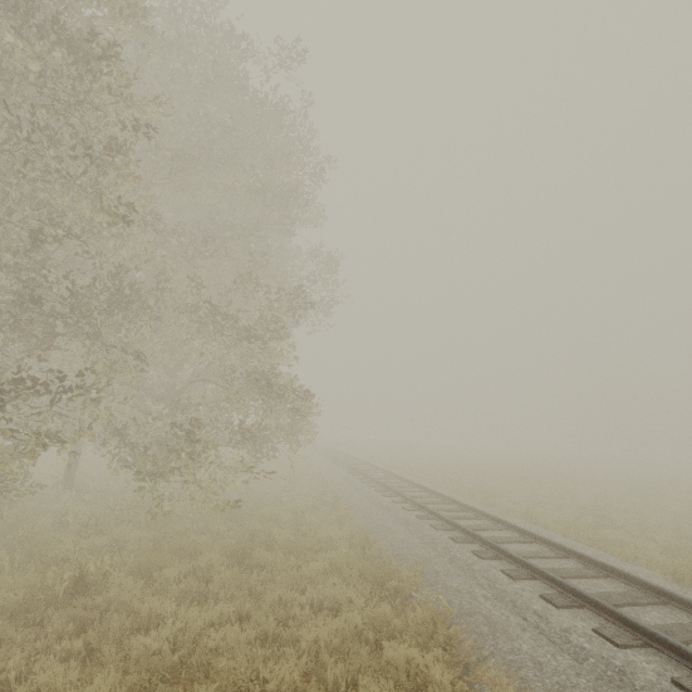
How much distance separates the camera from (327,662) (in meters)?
4.99

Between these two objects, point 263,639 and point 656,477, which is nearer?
point 263,639

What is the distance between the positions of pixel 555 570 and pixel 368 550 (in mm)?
3862

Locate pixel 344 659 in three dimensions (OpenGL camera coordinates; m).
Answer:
(-0.02, -4.26, -5.22)

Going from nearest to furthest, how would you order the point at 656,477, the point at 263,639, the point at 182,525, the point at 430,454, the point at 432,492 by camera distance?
the point at 263,639 < the point at 182,525 < the point at 432,492 < the point at 656,477 < the point at 430,454

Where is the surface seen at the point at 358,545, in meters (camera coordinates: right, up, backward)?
(0.30, -4.85, -9.46)

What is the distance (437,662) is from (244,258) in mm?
13402

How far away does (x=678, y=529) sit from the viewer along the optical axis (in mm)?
12647

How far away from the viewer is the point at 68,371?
564 inches

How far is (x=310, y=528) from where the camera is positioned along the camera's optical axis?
1099cm

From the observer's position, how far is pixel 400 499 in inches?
553

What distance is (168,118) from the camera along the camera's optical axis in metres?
8.90

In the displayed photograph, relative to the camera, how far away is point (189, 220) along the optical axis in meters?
14.5

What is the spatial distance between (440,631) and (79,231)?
9.09 m

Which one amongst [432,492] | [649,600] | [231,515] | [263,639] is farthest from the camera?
[432,492]

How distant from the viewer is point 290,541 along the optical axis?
8.97m

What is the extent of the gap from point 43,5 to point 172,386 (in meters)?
9.48

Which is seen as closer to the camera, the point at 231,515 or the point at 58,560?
the point at 58,560

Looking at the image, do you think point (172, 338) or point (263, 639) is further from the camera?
point (172, 338)

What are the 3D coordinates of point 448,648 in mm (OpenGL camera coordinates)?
(1422, -4202, -5354)

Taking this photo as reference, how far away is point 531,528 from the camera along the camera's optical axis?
456 inches
